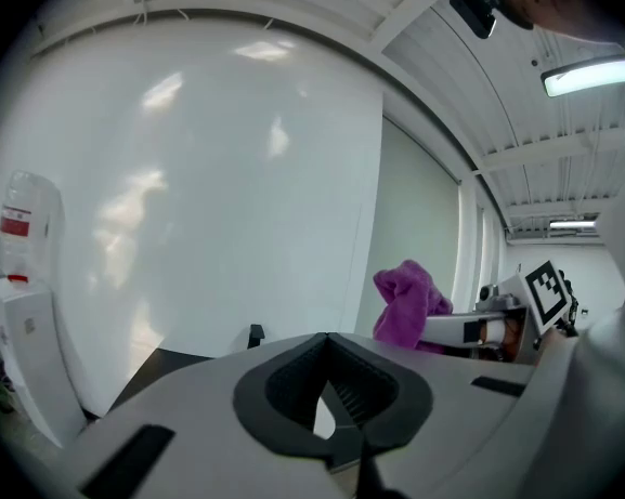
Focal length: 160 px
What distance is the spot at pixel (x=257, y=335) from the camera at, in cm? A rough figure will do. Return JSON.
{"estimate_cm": 56}
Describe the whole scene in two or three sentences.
A wide-angle view shows a black gripper in front of a large, glossy white wall or panel. A purple cloth and a square black-and-white marker are on the right, while a clear bottle stands on a white object at the left. Bright lights hang from a white ceiling with beams.
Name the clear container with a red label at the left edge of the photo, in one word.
Bottle
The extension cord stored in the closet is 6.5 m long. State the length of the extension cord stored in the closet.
6.5 m
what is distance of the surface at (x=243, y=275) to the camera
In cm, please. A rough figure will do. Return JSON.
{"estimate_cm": 62}
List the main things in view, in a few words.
Black gripper, purple cloth, plastic bottle, black-and-white marker, ceiling lights
